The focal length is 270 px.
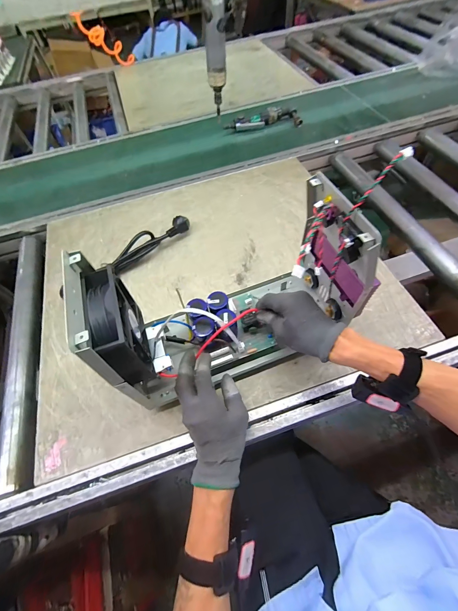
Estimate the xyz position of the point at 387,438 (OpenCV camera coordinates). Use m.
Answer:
(0.632, 0.530, 1.086)

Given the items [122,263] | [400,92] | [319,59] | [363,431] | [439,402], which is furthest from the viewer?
[319,59]

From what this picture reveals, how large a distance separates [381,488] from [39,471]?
1.122 meters

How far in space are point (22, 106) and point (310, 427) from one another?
190.7cm

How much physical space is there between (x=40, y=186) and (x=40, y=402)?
63.7 cm

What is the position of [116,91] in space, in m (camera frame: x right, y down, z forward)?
(-0.482, -0.919, 1.171)

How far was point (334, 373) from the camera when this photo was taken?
1.476 ft

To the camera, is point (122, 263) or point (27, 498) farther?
point (122, 263)

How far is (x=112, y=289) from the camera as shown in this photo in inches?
12.53

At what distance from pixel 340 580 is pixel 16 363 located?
0.652 meters

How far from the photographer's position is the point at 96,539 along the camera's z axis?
66.0cm

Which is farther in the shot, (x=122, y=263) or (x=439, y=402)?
(x=122, y=263)

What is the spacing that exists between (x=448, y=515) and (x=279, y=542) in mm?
952

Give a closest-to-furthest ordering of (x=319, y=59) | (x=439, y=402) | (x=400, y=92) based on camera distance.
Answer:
(x=439, y=402), (x=400, y=92), (x=319, y=59)

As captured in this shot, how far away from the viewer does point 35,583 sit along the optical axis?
23.21 inches

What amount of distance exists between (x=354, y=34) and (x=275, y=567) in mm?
2110

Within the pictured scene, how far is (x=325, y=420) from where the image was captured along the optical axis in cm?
111.0

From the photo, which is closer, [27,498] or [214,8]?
[27,498]

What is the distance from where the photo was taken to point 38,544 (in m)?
0.424

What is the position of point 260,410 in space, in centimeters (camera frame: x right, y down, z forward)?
(4.9, 16.7, 43.3)

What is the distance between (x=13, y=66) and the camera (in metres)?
1.406

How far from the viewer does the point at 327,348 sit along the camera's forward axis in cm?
35.7

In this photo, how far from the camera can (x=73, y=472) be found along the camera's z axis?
41.2 cm
